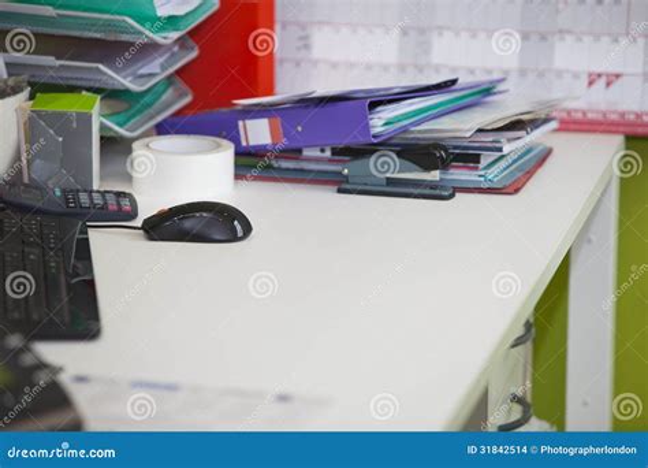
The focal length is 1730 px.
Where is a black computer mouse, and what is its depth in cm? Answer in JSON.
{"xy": [198, 223], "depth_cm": 172.0}
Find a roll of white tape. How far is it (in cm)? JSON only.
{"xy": [182, 167], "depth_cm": 191.6}
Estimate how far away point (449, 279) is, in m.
1.603
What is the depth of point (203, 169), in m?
1.923
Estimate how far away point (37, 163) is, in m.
1.894
